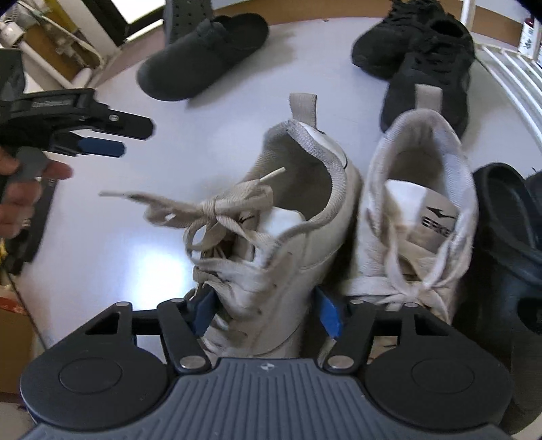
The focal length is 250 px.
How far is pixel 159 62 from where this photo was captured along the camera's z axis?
32.5 centimetres

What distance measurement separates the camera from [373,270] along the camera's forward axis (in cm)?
12.8

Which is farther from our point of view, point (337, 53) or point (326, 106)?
point (337, 53)

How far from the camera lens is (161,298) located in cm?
27.8

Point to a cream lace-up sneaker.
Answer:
[288,237]

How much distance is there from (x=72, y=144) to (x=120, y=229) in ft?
0.576

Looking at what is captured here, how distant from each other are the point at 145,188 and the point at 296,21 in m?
0.549

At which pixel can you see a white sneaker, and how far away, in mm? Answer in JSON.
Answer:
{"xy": [417, 210], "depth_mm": 133}

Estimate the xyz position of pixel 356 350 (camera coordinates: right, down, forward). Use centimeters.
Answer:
(2.4, 3.3, 6.1)

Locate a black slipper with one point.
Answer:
[501,237]

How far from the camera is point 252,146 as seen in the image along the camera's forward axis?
328 mm

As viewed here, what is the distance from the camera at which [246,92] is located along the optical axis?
1.255 feet

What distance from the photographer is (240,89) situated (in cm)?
39.1

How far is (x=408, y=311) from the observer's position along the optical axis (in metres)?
0.079

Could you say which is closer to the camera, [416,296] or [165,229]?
[416,296]

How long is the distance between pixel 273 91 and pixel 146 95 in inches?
14.01

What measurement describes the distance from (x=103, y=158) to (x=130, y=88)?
291 mm

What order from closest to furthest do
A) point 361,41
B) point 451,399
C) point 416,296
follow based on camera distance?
point 451,399 → point 416,296 → point 361,41

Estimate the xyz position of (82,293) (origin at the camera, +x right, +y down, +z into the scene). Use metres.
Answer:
(-0.317, 0.108, 0.324)

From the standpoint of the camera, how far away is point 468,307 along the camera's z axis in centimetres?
15.8
